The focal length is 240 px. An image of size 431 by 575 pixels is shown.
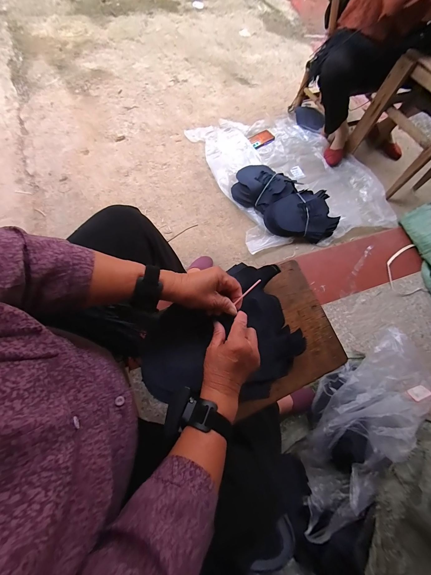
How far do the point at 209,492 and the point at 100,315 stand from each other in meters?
0.308

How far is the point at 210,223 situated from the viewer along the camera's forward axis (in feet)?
3.414

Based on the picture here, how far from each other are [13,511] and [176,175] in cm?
116.6

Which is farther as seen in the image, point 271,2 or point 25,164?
point 271,2

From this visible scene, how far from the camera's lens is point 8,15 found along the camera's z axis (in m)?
1.388

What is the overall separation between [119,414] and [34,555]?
191 mm

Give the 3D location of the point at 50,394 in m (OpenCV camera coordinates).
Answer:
(-0.159, 0.103, 0.232)

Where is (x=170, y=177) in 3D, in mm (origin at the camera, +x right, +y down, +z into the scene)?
(-206, -504, 1105)

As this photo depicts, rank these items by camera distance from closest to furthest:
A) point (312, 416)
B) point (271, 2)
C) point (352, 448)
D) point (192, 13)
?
point (352, 448) < point (312, 416) < point (192, 13) < point (271, 2)

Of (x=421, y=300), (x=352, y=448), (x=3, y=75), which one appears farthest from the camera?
(x=3, y=75)

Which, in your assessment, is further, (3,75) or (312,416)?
(3,75)

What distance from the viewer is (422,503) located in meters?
0.689

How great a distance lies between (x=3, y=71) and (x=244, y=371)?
1973 millimetres

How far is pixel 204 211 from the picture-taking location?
1057 millimetres

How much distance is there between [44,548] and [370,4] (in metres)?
1.635

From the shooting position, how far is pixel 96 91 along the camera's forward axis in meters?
1.280

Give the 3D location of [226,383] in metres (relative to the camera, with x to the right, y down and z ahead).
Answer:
(0.016, 0.136, 0.340)

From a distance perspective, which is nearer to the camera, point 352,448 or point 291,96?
point 352,448

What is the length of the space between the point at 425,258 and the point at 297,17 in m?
1.921

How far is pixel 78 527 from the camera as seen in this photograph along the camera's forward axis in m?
0.200

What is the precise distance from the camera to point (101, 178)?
3.516 ft

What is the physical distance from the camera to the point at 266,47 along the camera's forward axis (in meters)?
1.508

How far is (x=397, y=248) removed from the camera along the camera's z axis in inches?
41.75
